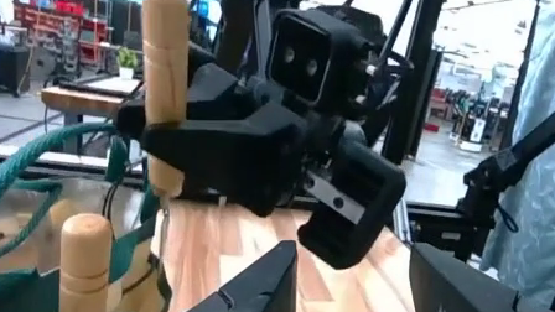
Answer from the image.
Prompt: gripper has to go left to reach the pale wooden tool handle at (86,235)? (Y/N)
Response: Y

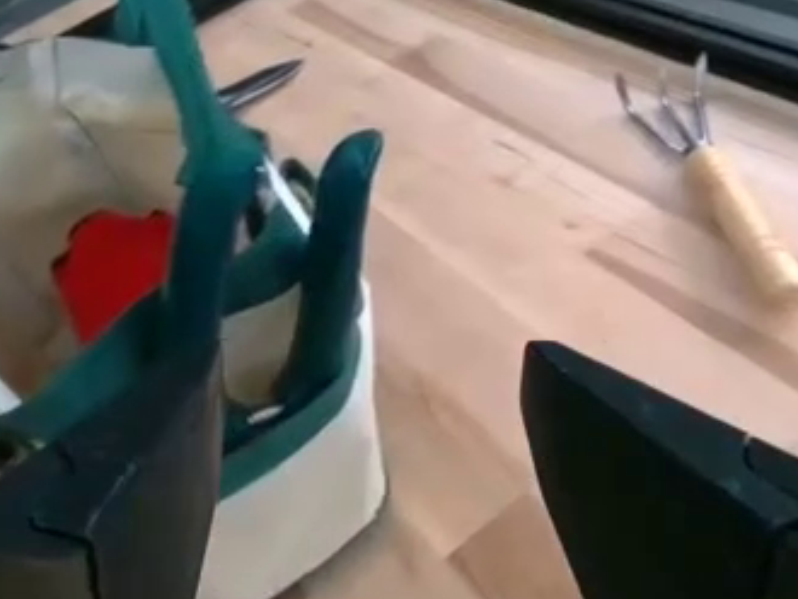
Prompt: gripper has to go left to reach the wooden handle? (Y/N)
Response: N

